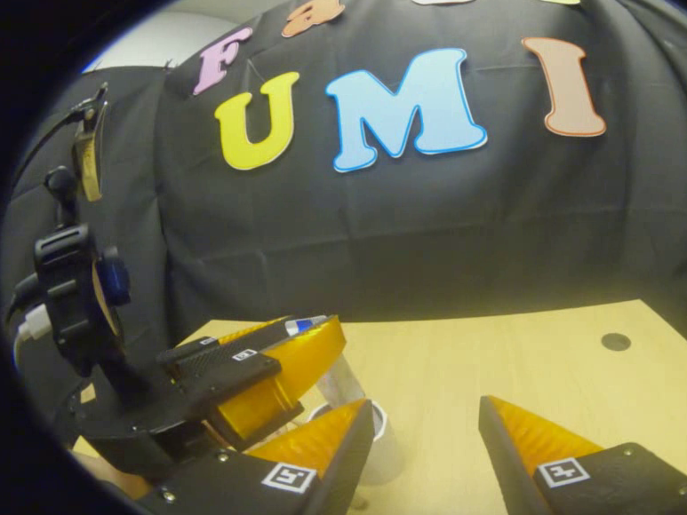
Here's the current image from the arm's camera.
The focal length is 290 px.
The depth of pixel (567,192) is 0.453 m.
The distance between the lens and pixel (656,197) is 0.331 m.
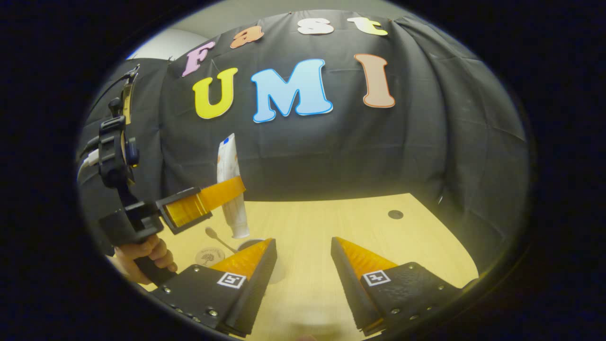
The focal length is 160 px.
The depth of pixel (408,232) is 0.320 m.
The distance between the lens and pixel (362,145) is 0.603 m.
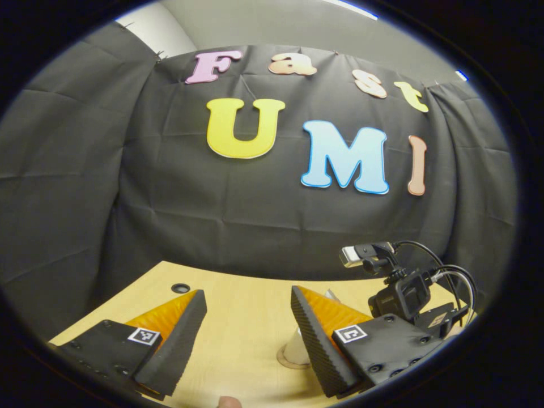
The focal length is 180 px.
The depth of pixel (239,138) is 0.740 m.
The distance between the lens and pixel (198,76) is 0.709 m.
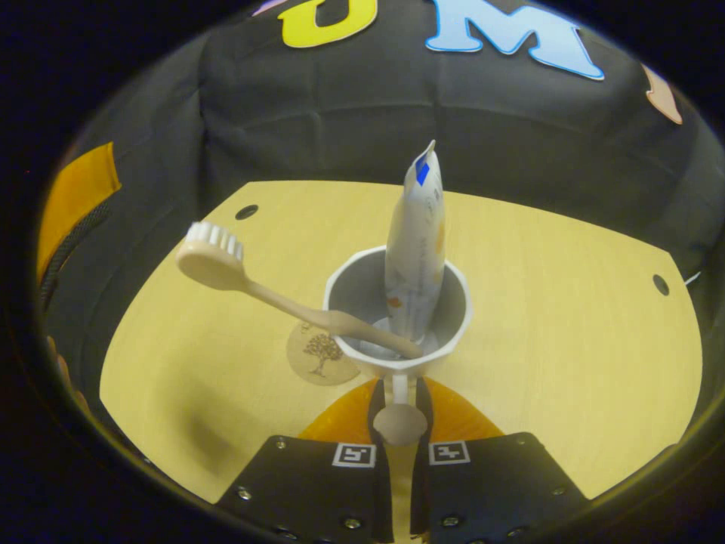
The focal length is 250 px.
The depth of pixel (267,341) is 0.249 m.
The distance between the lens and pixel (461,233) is 0.346 m.
